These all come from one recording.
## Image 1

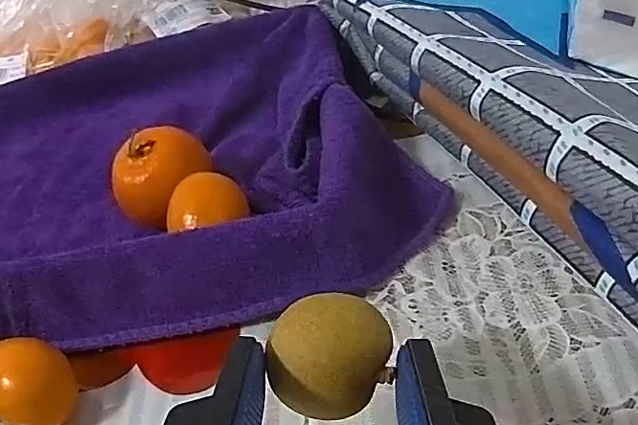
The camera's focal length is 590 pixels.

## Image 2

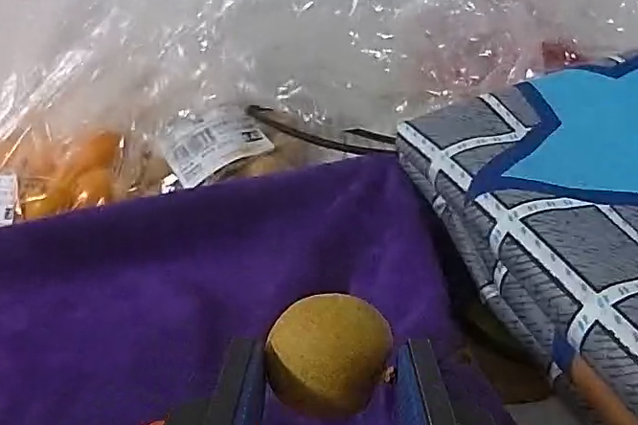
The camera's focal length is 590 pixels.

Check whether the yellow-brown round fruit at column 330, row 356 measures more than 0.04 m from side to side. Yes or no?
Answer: no
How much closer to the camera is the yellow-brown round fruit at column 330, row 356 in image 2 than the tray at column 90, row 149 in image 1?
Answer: 0.210 m
